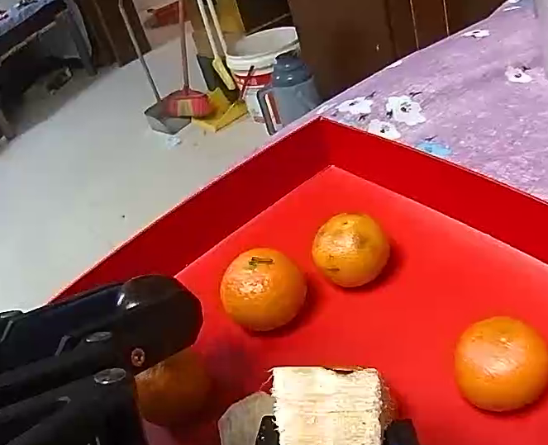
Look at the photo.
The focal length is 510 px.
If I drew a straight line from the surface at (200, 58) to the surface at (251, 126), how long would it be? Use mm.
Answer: 448 millimetres
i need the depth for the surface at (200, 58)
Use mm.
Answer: 2210 millimetres
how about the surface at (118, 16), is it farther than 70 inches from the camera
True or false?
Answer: True
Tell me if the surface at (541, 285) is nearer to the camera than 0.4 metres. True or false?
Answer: True
